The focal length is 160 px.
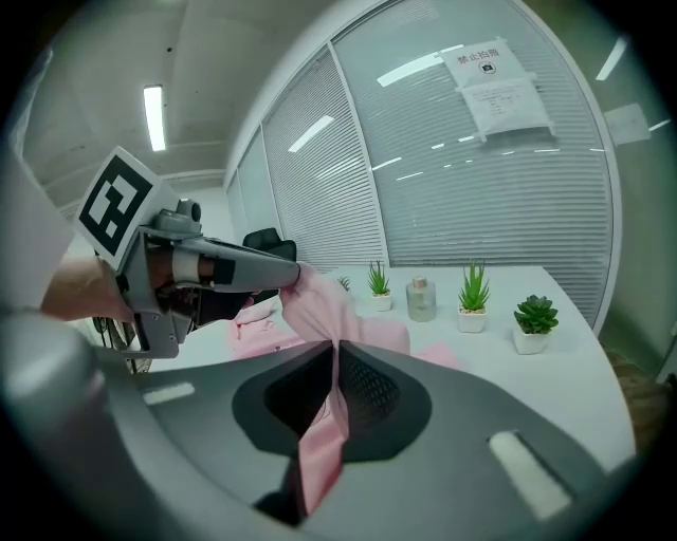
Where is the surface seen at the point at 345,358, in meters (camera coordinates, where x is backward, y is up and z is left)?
(-0.095, -0.061, -0.004)

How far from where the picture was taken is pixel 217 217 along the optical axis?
9.041ft

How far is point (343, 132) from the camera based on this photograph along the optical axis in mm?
773

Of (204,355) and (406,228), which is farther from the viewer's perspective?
(406,228)

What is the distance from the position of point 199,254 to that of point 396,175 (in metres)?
0.818

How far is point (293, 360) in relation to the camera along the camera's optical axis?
0.249ft

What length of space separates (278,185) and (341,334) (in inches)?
62.53

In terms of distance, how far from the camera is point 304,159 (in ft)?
3.433

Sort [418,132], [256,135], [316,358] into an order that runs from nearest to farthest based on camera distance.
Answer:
[316,358], [418,132], [256,135]

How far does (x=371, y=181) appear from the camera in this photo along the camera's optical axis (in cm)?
76.1

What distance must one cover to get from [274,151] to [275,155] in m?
0.055

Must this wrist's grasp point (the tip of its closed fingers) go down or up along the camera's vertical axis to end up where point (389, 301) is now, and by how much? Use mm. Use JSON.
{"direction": "down", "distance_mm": 40}

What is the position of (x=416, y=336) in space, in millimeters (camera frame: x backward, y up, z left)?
(-283, -141, -152)

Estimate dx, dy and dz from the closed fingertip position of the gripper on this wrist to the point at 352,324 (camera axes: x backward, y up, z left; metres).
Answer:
(-0.025, 0.002, -0.019)

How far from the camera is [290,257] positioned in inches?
52.55

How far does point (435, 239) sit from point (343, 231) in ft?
1.793

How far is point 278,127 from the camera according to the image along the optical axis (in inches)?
44.87

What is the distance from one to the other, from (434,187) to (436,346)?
0.638 m

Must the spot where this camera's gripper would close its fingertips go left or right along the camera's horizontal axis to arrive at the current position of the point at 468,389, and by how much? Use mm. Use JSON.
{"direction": "right", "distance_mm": 59}

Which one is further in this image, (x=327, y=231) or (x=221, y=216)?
(x=221, y=216)

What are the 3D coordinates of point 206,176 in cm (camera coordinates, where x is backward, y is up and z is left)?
(-240.0, 176.3, 263.1)

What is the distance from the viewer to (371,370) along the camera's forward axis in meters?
0.071

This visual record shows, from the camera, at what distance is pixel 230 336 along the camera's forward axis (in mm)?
416

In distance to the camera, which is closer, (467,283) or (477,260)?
(467,283)

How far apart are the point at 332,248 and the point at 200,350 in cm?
92.8

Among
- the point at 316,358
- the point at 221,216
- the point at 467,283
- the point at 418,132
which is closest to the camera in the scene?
the point at 316,358

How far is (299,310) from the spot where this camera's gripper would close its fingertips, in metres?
0.047
